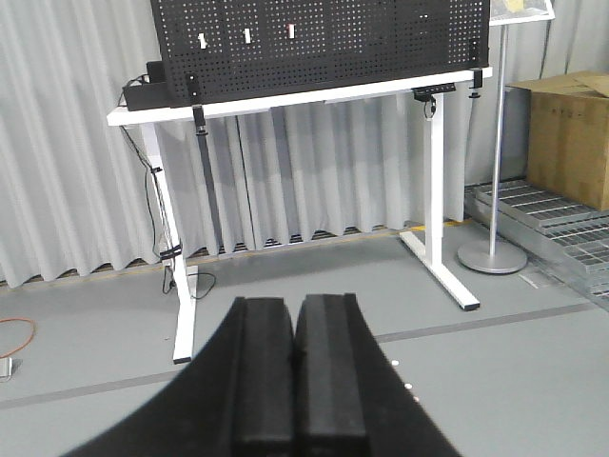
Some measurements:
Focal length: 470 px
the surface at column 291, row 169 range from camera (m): 2.20
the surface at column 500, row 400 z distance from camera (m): 1.30
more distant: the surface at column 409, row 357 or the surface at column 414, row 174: surface at column 414, row 174
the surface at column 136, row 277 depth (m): 2.18
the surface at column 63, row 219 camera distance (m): 2.14
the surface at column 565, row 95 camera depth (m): 1.95
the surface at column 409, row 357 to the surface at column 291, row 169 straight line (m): 1.03
